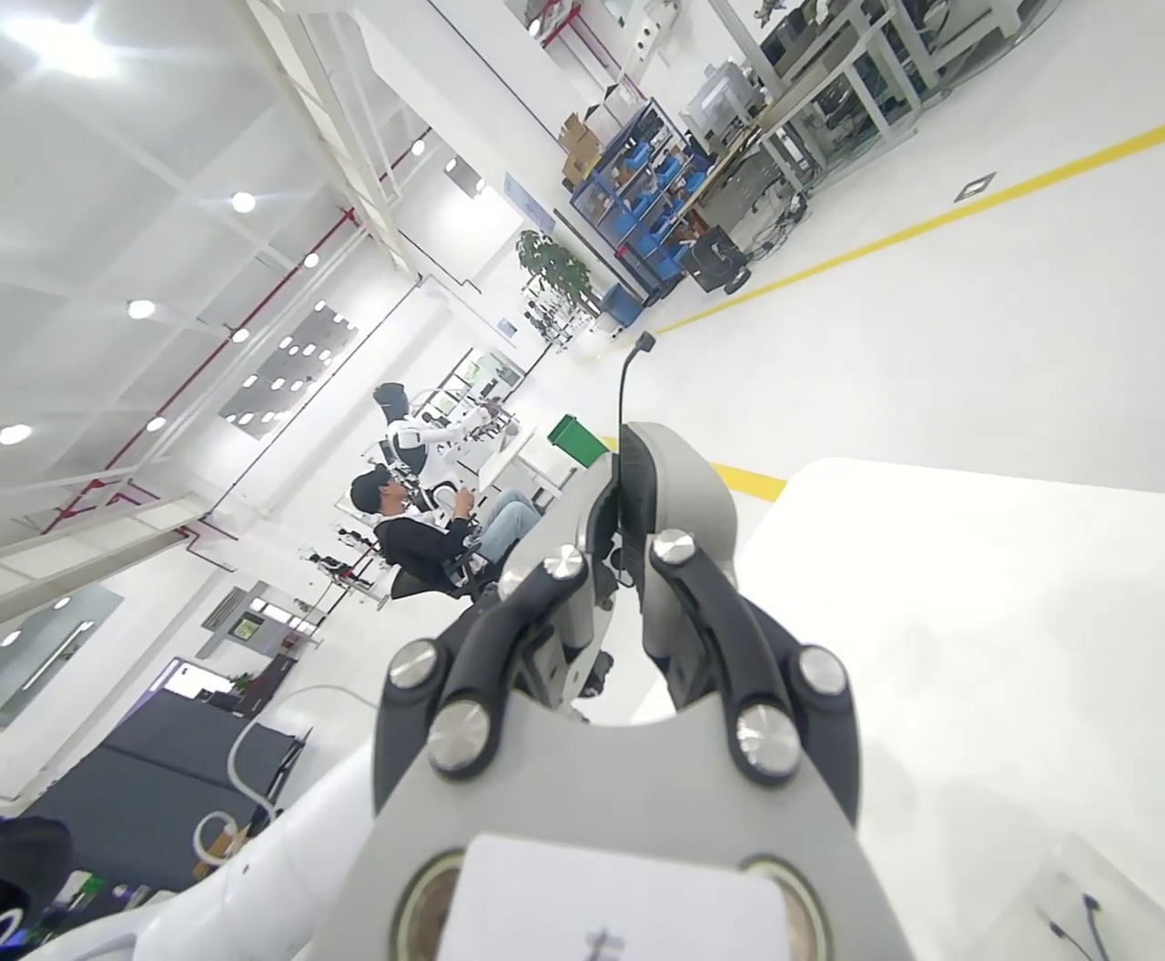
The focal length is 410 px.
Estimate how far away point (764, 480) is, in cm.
163.9
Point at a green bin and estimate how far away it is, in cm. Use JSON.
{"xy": [568, 435], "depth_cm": 268.8}
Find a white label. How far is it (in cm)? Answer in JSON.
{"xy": [528, 899], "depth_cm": 4.4}
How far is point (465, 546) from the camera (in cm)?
204.3
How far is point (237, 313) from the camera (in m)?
5.394
